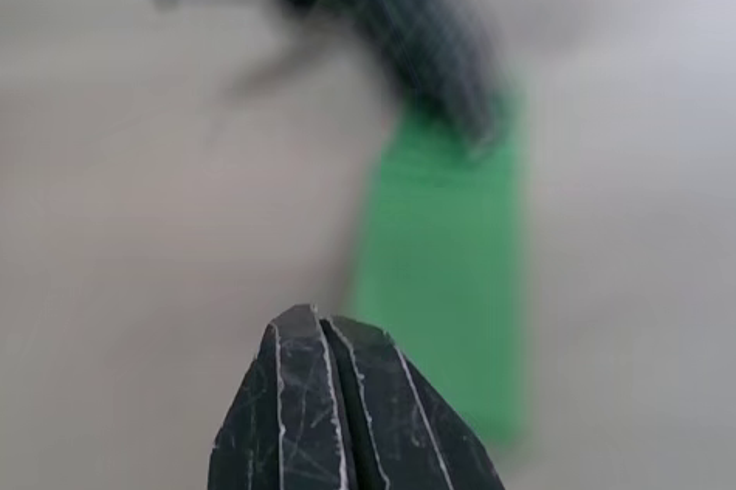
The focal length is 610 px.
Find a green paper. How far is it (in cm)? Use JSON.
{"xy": [465, 234], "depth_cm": 15.3}
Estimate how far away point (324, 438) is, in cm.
6.4
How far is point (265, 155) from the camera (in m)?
0.178
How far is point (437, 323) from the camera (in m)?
0.139
